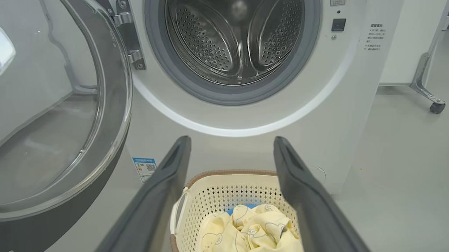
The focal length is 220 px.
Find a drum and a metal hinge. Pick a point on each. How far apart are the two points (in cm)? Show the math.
Drum: at (236, 24), depth ≈ 70.2 cm
Metal hinge: at (128, 32), depth ≈ 42.9 cm
Difference in the image plane ≈ 25.4 cm
Depth difference = 70.2 - 42.9 = 27.3 cm
Distance = √(difference in the image plane² + depth difference²) = √(25.4² + 27.3²) = 37.3 cm
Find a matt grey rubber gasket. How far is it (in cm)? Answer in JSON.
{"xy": [155, 32], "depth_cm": 43.0}
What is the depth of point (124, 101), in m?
0.324
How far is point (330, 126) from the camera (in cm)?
48.4
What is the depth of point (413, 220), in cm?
54.4
